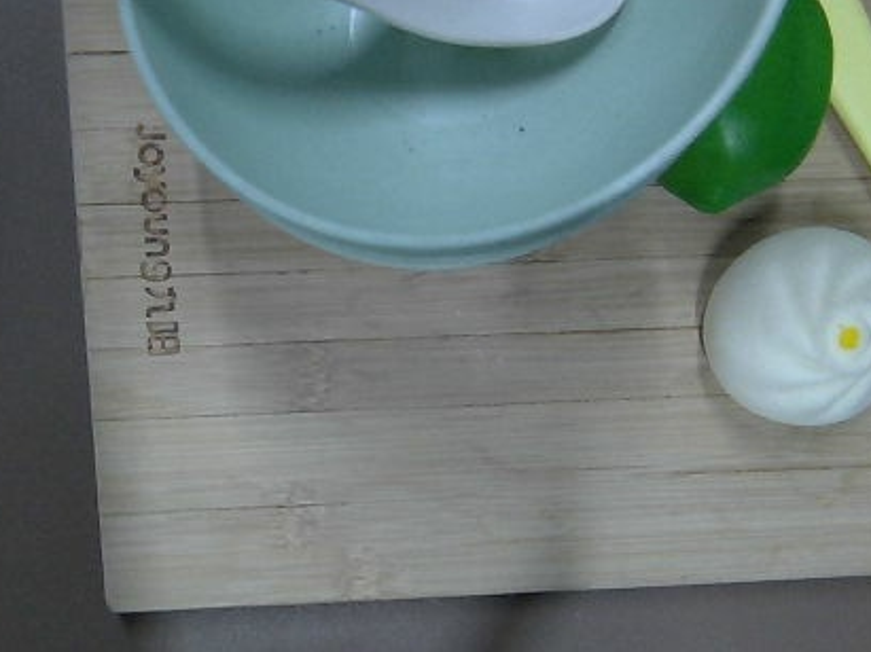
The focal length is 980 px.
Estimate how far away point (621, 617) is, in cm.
33.1
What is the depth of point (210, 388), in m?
0.31
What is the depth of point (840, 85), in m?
0.30
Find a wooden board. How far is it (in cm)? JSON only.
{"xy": [352, 430], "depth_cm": 31.2}
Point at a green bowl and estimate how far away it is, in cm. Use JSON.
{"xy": [395, 147], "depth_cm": 24.2}
